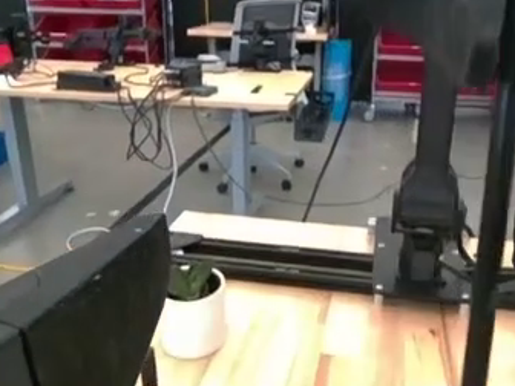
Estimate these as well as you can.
How much should the claw move across and up or down to aim at the green plant at (192, 305)?
A) right: 5.0 in / up: 10.9 in
B) left: 5.0 in / up: 10.9 in
C) left: 5.0 in / down: 10.9 in
D) right: 5.0 in / down: 10.9 in

C

Please tell me the depth of the green plant at (192, 305) as seen from the camera.
A) 12.5 in
B) 53.3 in
C) 32.9 in
D) 20.3 in

D

